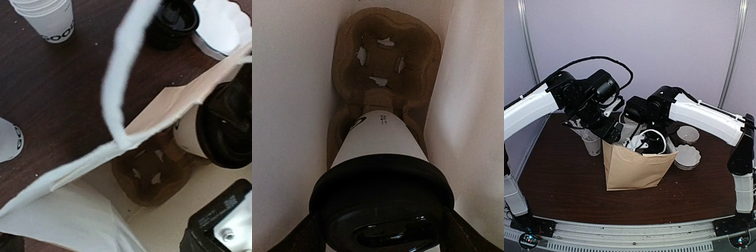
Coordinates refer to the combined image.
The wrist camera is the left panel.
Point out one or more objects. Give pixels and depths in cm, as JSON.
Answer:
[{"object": "white cup", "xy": [8, 145], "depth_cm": 26.5}]

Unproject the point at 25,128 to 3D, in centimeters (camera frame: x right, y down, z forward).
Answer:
(-17.1, 0.4, 33.8)

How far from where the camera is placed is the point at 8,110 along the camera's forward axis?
0.34 meters

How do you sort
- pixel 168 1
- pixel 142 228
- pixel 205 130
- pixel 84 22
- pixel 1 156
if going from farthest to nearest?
pixel 84 22 > pixel 142 228 > pixel 168 1 > pixel 1 156 > pixel 205 130

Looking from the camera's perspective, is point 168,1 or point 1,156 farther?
point 168,1

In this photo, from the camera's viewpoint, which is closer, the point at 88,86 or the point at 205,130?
the point at 205,130

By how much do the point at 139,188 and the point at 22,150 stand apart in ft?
0.68

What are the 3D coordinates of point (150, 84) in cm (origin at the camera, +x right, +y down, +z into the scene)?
(4.2, -7.1, 36.0)

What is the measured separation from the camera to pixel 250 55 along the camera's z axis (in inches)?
4.77

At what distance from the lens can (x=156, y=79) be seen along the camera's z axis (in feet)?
1.19

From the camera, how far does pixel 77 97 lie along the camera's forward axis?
1.147 ft

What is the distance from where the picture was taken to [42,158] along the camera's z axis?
13.21 inches

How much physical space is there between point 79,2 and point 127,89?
0.674ft

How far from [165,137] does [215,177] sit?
0.378 feet

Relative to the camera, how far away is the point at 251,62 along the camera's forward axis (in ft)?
0.39

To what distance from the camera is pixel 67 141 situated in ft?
1.12

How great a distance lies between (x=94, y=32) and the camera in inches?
14.32

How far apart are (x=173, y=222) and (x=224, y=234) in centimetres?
26.4
